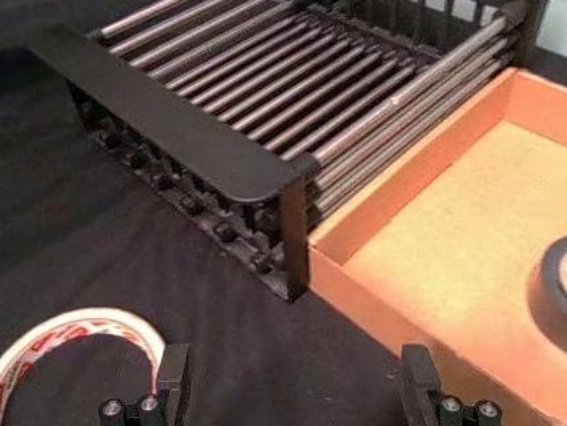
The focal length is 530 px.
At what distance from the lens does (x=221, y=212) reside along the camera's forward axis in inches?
11.61

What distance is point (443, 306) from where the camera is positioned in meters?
0.266

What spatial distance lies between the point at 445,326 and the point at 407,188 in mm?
83

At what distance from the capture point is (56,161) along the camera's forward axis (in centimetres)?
37.1

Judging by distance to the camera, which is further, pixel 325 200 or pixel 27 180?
pixel 27 180

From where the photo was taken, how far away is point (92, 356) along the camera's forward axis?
0.859ft

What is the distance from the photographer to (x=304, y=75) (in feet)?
1.318

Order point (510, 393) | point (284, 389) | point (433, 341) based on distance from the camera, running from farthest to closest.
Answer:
point (284, 389), point (433, 341), point (510, 393)

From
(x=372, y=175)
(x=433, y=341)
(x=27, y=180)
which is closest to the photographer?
(x=433, y=341)

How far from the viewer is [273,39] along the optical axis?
0.431 metres

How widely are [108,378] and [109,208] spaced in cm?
11.9

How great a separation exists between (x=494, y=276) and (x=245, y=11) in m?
0.274

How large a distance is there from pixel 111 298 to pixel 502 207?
229 millimetres

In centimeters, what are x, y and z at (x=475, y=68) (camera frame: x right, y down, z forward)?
(11.3, -8.5, 30.6)

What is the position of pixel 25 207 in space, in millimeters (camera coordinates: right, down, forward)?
(-170, -4, 342)

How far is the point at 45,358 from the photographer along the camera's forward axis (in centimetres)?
26.3

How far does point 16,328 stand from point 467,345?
23.1 centimetres

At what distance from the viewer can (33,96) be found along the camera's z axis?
435 millimetres

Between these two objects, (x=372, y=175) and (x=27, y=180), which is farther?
(x=27, y=180)

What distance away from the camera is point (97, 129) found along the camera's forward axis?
0.379 meters

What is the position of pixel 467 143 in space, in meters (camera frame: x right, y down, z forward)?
(0.118, -0.045, 0.337)

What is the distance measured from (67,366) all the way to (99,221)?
0.099m

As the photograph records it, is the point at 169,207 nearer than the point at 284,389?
No
